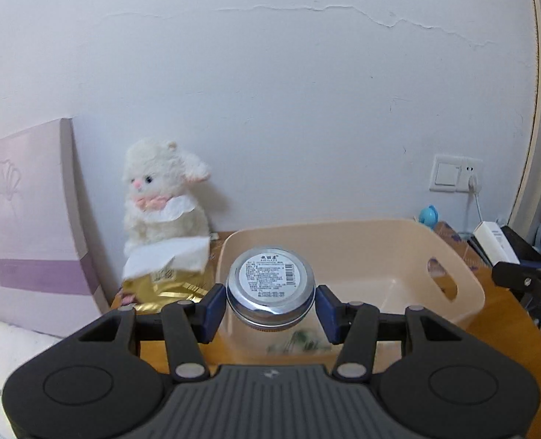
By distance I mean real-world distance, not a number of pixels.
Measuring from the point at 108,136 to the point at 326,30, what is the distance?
463 millimetres

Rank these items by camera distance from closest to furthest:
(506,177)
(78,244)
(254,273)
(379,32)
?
(254,273) < (379,32) < (78,244) < (506,177)

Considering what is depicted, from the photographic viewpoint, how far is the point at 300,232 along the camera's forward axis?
38.1 centimetres

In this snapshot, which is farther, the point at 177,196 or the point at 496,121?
the point at 496,121

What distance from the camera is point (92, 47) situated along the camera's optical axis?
37.1 centimetres

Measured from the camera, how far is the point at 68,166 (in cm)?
44.3

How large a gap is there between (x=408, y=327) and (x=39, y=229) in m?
0.663

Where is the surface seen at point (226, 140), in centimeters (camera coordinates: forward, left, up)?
(49.9, 8.2, 14.8)

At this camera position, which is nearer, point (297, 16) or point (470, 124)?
point (297, 16)

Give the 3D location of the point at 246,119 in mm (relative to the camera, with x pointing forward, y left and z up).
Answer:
(482, 43, 185)

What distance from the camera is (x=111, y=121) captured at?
451 millimetres

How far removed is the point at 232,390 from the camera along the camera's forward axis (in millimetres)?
52

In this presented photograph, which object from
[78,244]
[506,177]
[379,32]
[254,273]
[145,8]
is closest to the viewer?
[254,273]

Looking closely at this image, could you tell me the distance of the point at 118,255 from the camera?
0.600 metres

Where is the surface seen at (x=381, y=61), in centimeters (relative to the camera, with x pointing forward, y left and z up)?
(43.6, -21.2, 30.6)

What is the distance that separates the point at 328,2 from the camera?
0.376 meters

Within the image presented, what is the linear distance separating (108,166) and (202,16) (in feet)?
1.143

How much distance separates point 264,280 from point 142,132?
17.91 inches

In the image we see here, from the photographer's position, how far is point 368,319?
0.089 m

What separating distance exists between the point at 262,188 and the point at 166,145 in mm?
214

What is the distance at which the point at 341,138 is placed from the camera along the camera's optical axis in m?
0.511

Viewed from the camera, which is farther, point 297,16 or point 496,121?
point 496,121

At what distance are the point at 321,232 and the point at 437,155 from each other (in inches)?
15.11
